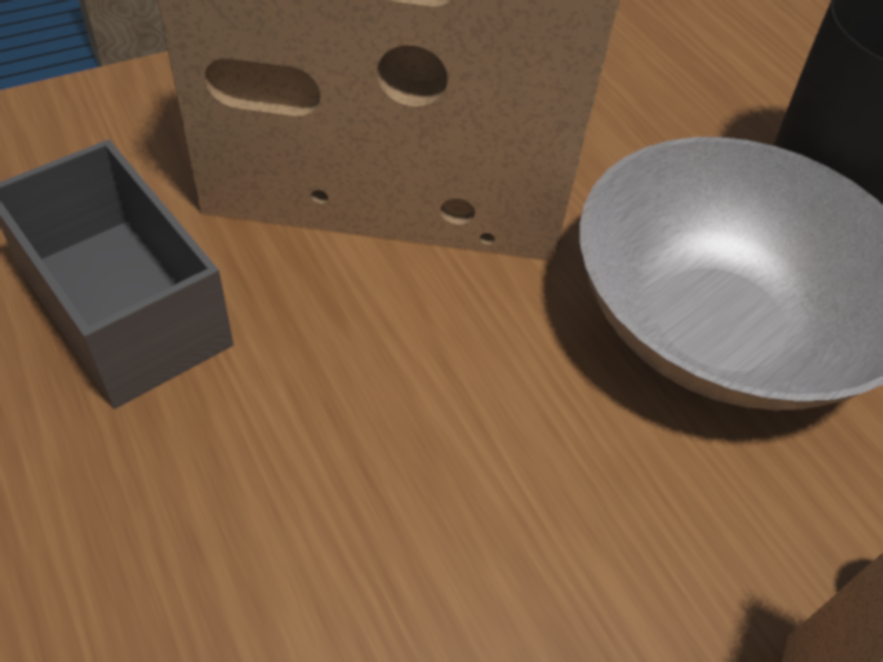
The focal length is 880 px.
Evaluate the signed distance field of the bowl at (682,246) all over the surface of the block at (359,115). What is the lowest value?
Roughly 8 mm.
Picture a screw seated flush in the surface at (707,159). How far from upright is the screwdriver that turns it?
Roughly 69 degrees.
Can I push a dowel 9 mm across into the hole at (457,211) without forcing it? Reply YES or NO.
YES.
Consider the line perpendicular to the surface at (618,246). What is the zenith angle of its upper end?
Roughly 48 degrees.
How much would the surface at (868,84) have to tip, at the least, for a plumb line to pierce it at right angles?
Roughly 88 degrees.
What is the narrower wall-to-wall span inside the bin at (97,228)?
Roughly 50 mm.
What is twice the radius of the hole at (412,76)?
Roughly 29 mm.
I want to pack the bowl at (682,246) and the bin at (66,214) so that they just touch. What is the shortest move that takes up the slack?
Roughly 148 mm.
